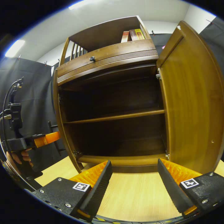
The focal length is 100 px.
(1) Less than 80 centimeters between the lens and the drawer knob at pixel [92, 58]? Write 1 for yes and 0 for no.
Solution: 1
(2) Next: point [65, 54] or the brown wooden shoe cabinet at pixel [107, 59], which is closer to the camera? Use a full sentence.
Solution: When point [65, 54] and the brown wooden shoe cabinet at pixel [107, 59] are compared by distance to the camera, the closer is the brown wooden shoe cabinet at pixel [107, 59].
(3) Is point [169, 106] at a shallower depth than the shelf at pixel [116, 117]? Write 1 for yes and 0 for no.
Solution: 1
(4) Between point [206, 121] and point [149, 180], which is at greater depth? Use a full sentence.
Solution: Between point [149, 180] and point [206, 121], the one that lies farther from the camera is point [149, 180].
